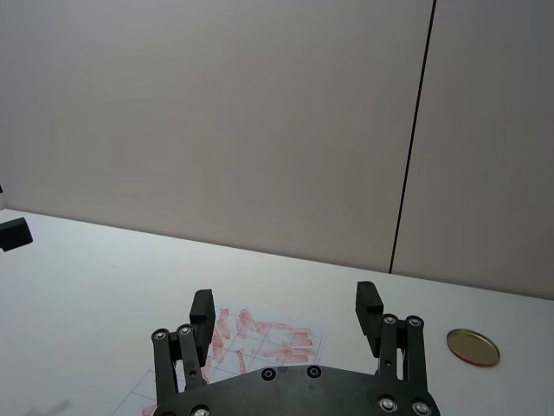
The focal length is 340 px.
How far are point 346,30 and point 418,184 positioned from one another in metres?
0.259

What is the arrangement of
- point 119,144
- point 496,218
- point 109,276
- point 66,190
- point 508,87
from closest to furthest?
point 508,87 → point 496,218 → point 109,276 → point 119,144 → point 66,190

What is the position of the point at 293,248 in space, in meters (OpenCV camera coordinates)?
(0.032, 0.079, 0.666)

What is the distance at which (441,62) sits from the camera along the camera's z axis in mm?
474

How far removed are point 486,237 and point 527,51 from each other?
27.4 centimetres

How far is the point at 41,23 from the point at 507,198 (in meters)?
0.878

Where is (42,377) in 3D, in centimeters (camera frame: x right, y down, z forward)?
(-29.7, 21.5, 42.7)

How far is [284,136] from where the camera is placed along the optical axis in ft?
1.918

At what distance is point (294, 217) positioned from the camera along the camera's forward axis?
0.639m

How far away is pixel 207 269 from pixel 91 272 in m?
0.209

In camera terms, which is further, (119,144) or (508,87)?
(119,144)

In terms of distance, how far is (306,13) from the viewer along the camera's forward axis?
0.501 metres

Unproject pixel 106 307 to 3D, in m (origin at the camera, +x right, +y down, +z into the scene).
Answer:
(-0.272, 0.157, 0.536)

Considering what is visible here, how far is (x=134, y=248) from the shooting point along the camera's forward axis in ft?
2.262

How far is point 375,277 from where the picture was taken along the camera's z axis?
1.997ft

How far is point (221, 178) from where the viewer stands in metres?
0.655

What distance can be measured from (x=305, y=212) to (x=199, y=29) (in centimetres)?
35.8

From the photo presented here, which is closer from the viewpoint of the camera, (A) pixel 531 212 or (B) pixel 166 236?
(A) pixel 531 212

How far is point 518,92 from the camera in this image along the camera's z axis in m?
0.460

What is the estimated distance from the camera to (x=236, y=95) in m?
0.582

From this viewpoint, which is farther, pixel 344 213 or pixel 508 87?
pixel 344 213

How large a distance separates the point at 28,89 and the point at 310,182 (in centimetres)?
62.6

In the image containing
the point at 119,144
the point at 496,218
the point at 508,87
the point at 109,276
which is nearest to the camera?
the point at 508,87
